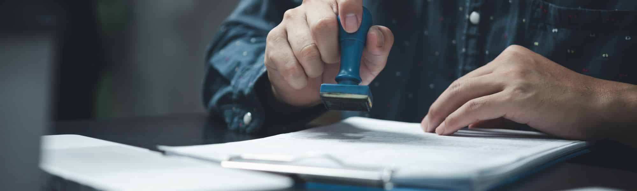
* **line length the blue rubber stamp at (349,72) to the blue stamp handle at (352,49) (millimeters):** 25
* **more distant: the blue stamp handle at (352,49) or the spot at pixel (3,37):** blue stamp handle at (352,49)
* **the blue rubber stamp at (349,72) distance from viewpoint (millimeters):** 532
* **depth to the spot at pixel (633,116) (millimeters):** 553
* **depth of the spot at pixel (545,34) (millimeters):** 715
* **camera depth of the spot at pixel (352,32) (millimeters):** 550
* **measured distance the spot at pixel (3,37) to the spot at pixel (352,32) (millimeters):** 317
